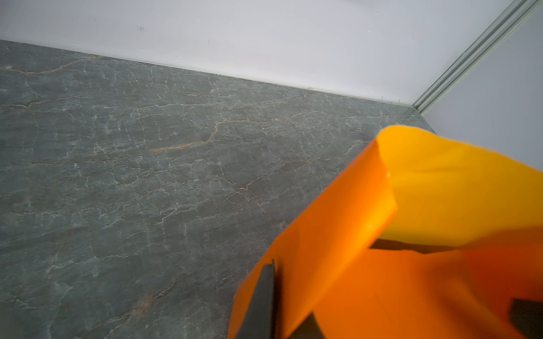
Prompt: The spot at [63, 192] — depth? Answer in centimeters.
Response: 20.3 centimeters.

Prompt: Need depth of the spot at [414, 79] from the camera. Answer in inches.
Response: 22.4 inches.

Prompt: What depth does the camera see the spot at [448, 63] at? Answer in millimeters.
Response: 556 millimeters.

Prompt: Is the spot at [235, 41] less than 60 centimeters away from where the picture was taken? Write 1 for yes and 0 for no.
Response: 1

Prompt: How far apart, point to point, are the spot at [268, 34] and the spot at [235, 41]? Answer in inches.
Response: 2.7 inches.

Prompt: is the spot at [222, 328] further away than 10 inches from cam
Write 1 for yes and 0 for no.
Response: 0

